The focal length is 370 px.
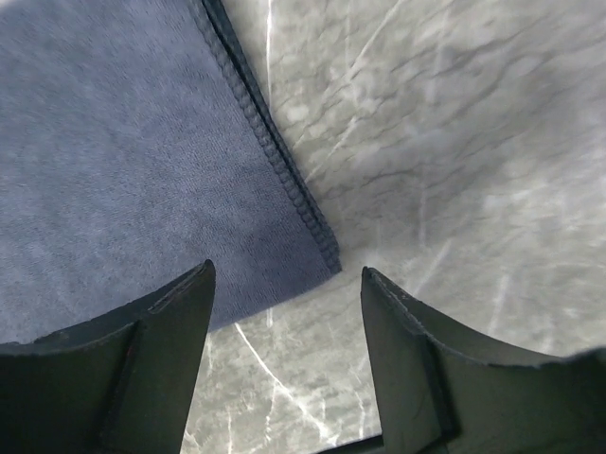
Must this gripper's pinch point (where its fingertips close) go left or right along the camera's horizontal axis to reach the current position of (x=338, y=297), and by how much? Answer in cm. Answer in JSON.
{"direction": "right", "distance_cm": 2.6}

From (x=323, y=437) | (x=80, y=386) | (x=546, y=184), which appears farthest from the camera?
(x=323, y=437)

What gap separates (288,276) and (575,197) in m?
0.151

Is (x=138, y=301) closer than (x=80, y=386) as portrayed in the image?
No

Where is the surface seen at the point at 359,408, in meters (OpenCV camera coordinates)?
(0.036, 0.112, 0.231)

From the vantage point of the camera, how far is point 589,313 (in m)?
0.210

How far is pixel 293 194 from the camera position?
0.177 m

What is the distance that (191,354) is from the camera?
12.1cm

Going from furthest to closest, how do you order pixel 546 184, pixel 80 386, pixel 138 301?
1. pixel 546 184
2. pixel 138 301
3. pixel 80 386

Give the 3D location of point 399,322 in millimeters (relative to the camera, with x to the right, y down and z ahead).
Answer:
(24, 23, 92)

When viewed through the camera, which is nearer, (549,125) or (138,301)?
(138,301)

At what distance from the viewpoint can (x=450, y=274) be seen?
20.0 cm

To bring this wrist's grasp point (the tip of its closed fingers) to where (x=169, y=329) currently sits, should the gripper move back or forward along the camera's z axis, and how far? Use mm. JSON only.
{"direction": "back", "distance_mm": 49}

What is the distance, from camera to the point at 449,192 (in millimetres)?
184

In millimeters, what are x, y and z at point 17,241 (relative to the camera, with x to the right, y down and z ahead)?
(-139, 6, 180)

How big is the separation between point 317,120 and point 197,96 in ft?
0.177

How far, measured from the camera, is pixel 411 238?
0.192 m

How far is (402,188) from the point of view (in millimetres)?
183

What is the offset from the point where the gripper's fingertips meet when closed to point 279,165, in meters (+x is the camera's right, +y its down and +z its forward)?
(-0.004, -0.047, 0.021)

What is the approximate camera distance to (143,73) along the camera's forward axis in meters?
0.154

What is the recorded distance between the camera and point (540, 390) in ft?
0.142

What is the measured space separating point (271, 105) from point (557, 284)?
0.181m

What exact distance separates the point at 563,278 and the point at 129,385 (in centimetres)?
21.9

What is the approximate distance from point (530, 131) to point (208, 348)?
20.3 centimetres

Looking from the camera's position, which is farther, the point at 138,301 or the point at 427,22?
the point at 427,22

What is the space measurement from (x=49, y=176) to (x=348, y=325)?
6.61 inches

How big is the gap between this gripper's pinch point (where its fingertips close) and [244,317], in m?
0.062
